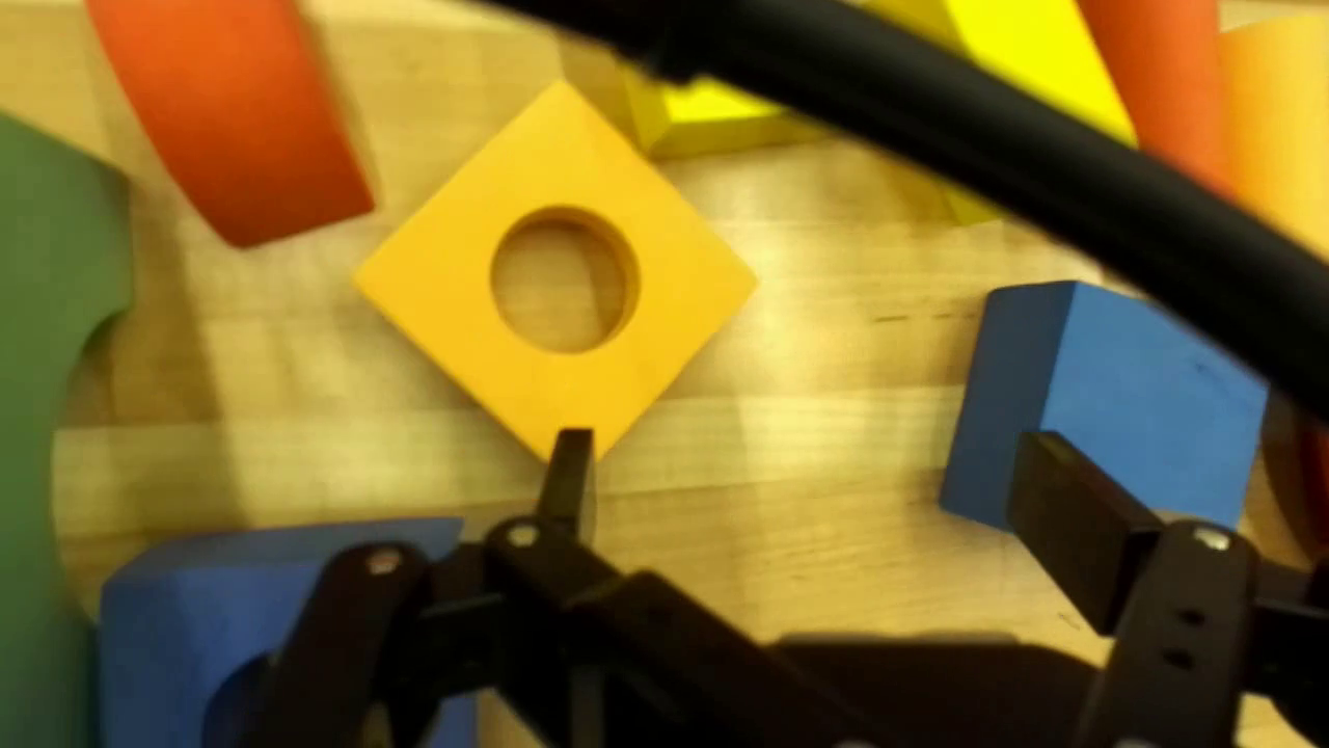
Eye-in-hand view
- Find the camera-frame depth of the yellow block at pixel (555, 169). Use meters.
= 0.196
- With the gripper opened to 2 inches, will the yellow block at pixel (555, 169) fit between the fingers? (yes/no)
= No.
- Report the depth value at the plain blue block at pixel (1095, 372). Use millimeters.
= 221
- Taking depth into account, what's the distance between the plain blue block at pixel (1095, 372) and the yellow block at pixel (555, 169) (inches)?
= 6.4
